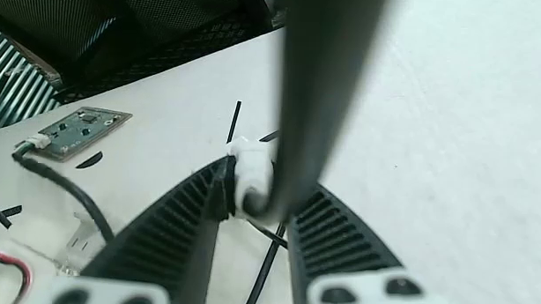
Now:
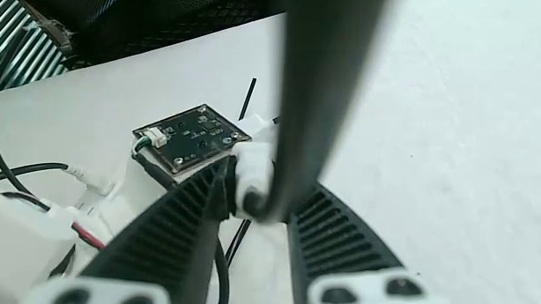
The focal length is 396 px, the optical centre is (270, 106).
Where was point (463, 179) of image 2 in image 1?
[446, 186]
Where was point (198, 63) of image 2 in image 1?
[186, 88]
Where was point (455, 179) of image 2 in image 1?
[439, 186]
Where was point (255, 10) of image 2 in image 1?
[240, 31]
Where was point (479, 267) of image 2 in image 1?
[466, 271]
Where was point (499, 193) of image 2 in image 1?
[481, 197]
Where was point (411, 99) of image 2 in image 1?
[393, 110]
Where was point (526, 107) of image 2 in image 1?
[502, 111]
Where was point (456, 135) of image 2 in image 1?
[437, 143]
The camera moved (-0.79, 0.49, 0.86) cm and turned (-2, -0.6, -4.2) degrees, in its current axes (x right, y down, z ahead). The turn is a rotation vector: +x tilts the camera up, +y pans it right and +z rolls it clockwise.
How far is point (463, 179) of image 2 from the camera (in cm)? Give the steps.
In image 1: (446, 186)
Lens distortion: small
Corrected for the turn = (446, 186) rotated by (2, 0.6, 4.2) degrees = (444, 185)
Parallax in x = 444 - 463 = -19 px
Pixels from centre = 444 - 270 = 174 px
Depth = (focal length * move right - pixels from centre * move ahead) / parallax = (396 * (-0.79) - 174 * 0.86) / (-19) = (-312.84 - 149.64) / (-19) = -462.48 / (-19) = 24.3 cm
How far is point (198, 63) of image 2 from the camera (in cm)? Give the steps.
In image 1: (186, 88)
Lens distortion: small
Corrected for the turn = (186, 88) rotated by (2, 0.6, 4.2) degrees = (192, 68)
Parallax in x = 192 - 198 = -6 px, too small to triangulate
Estimated depth ~ 40.2 cm
